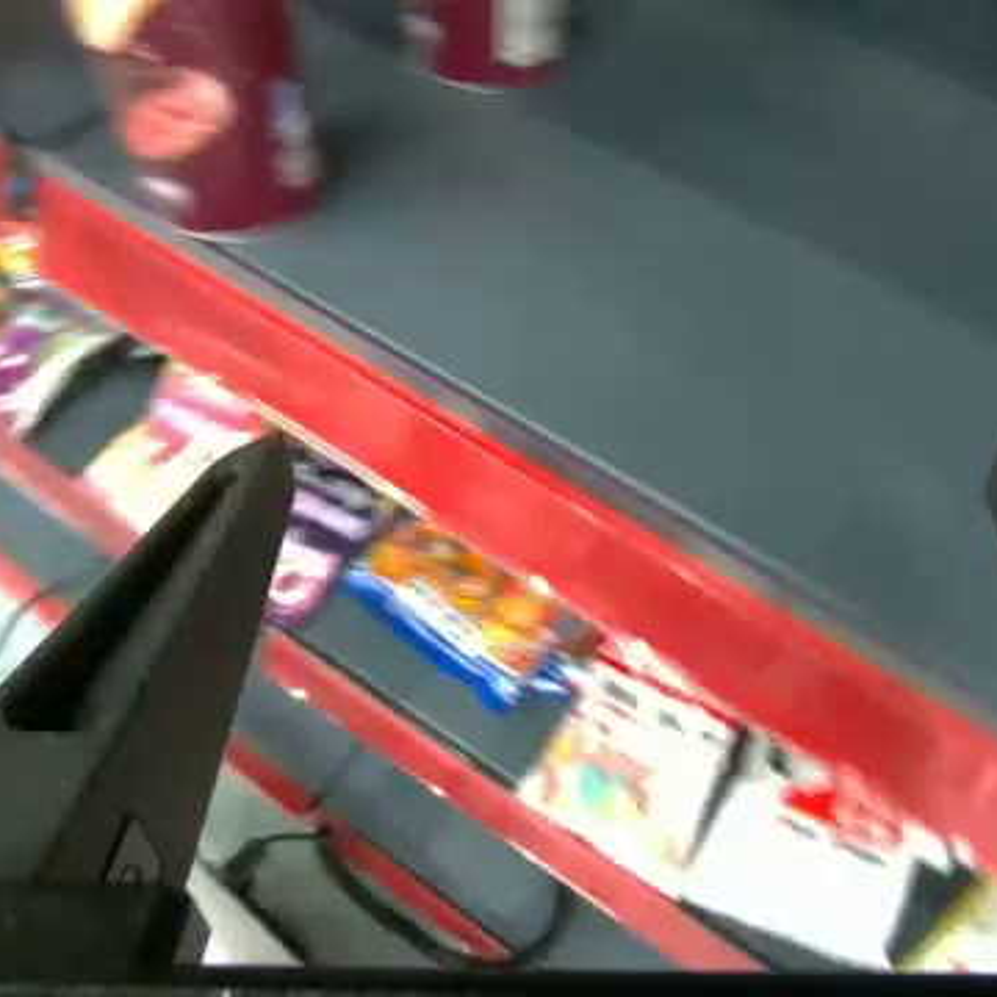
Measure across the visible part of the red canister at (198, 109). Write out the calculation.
Actual span ≈ 6.1 cm
Opposite edges: (115, 125), (303, 90)
Span in the image = sqrt((303 - 115)^2 + (125 - 90)^2) = 191 px
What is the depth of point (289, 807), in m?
1.010
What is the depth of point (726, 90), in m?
0.405
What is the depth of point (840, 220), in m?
0.361
